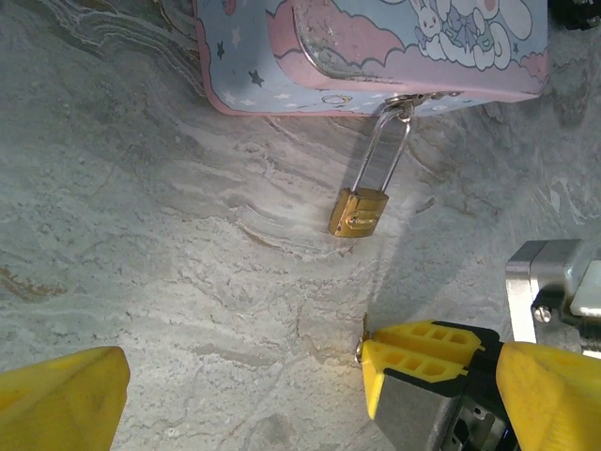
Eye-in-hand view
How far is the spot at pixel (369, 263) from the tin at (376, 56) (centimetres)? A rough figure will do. 14 cm
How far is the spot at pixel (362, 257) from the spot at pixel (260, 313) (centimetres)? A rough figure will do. 7 cm
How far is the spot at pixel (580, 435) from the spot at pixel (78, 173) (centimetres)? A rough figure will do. 16 cm
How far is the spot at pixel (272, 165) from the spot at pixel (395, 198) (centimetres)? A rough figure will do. 10 cm
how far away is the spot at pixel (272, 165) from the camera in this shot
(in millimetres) 186 mm
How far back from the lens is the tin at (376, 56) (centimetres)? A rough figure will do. 12 cm
